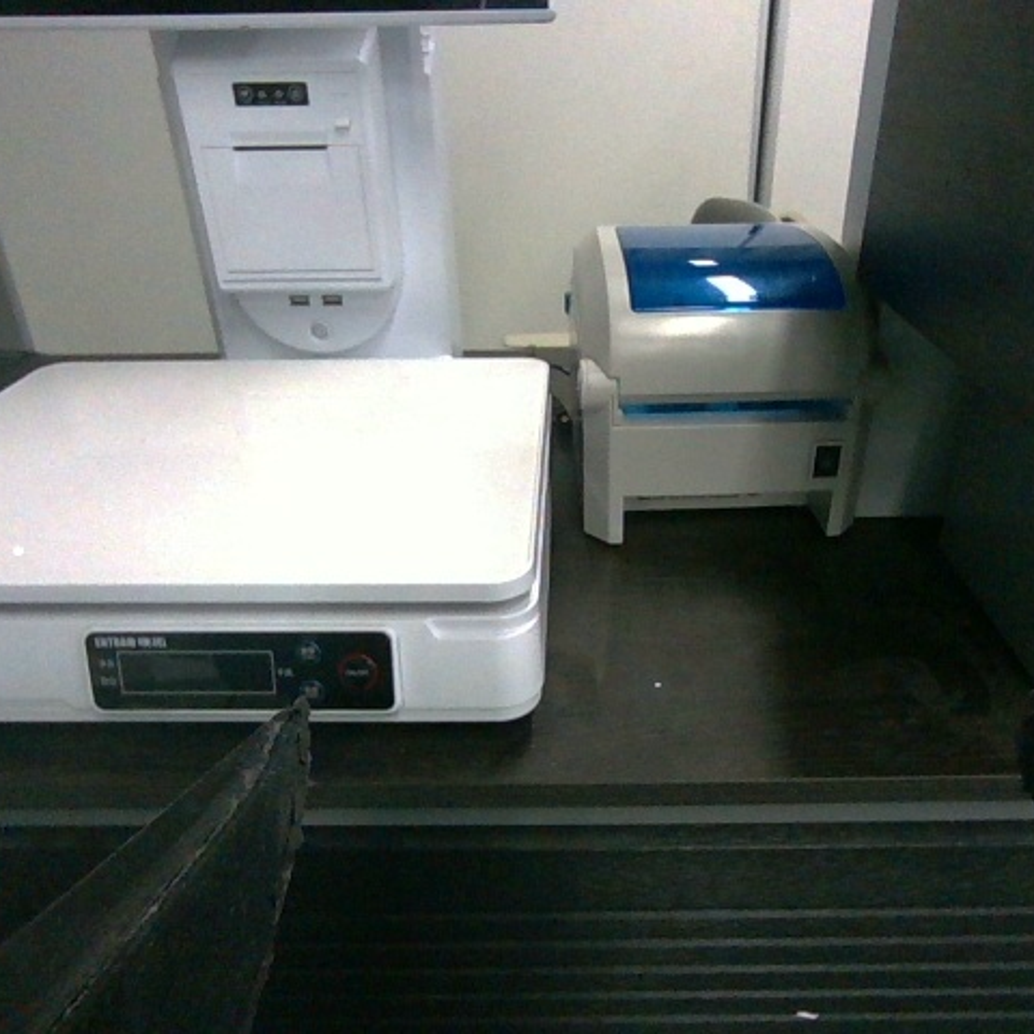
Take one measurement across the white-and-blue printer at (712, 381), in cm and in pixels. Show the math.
Real span ≈ 16.6 cm
Edge pixels: (580, 385), (864, 377)
Apparent span = sqrt((864 - 580)^2 + (385 - 377)^2) = 284 px
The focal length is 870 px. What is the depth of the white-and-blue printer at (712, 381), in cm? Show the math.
Depth = focal length * real span / apparent span = 870 * 16.6 / 284 = 50.9 cm
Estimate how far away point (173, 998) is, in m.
0.073
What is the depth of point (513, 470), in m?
0.456
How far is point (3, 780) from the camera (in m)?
0.379
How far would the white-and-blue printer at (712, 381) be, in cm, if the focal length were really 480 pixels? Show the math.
Depth = focal length * real span / apparent span = 480 * 16.6 / 284 = 28.1 cm
